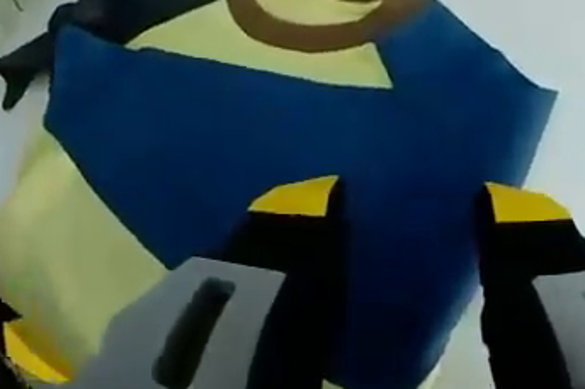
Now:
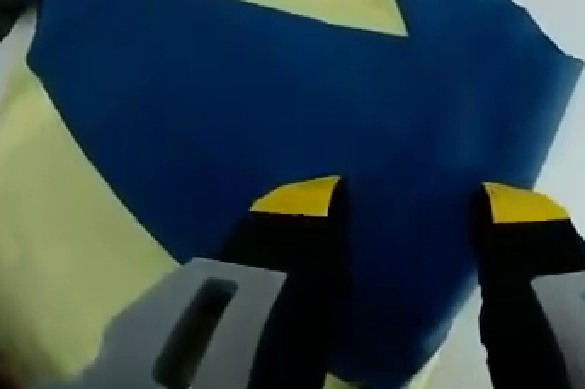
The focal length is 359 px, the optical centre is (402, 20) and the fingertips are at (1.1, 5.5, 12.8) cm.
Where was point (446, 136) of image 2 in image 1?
[432, 174]
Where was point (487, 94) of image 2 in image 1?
[467, 133]
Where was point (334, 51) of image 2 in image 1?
[325, 106]
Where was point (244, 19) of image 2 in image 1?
[241, 82]
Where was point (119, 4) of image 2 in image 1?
[126, 71]
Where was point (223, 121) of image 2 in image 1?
[234, 175]
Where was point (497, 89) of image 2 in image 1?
[476, 127]
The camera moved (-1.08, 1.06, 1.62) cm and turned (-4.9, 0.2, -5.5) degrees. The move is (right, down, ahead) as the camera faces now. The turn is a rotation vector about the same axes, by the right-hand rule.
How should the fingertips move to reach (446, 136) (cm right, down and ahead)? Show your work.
Match in image 1: (432, 174)
Lens distortion: small
With the camera's turn undone = (432, 174) rotated by (4.9, -0.2, 5.5) degrees = (417, 141)
Disparity in x = 417 - 446 = -29 px
Pixels from centre = 417 - 402 = 15 px
Depth = (focal length * move right - pixels from centre * move ahead) / disparity = (359 * (-1.08) - 15 * 1.62) / (-29) = (-387.72 - 24.3) / (-29) = -412.02 / (-29) = 14.2 cm
Right of the camera: about 1.8 cm
Down from the camera: about 4.8 cm
From the fingertips = (right, down, depth) - fingertips = (1.8, 4.8, 14.2) - (1.1, 5.5, 12.8) = (0.7, -0.7, 1.4) cm
Between the fingers? maybe
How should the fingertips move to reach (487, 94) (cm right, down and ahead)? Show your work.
Match in image 1: (467, 133)
Lens distortion: small
With the camera's turn undone = (467, 133) rotated by (4.9, -0.2, 5.5) degrees = (455, 106)
Disparity in x = 455 - 487 = -32 px
Pixels from centre = 455 - 402 = 53 px
Depth = (focal length * move right - pixels from centre * move ahead) / disparity = (359 * (-1.08) - 53 * 1.62) / (-32) = (-387.72 - 85.86) / (-32) = -473.58 / (-32) = 14.8 cm
Right of the camera: about 3.6 cm
Down from the camera: about 3.2 cm
From the fingertips = (right, down, depth) - fingertips = (3.6, 3.2, 14.8) - (1.1, 5.5, 12.8) = (2.5, -2.3, 2.0) cm
Between the fingers? no
